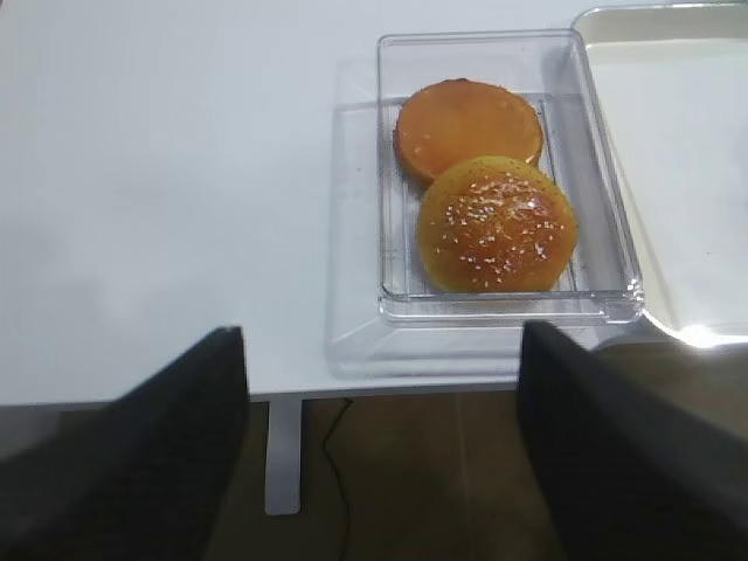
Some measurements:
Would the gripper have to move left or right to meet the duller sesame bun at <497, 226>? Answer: My answer: right.
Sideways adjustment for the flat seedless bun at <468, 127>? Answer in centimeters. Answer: Probably 6.2 centimeters right.
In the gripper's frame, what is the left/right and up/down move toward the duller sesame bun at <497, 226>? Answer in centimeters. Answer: It's 6.4 centimeters right and 2.5 centimeters down in the gripper's frame.
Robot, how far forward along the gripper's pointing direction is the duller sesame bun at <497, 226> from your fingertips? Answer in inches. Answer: Roughly 7.1 inches.
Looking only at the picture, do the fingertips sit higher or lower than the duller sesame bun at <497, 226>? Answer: The fingertips are lower in the picture.
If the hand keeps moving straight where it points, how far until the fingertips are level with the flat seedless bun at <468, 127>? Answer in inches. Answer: About 10.9 inches, forward only.
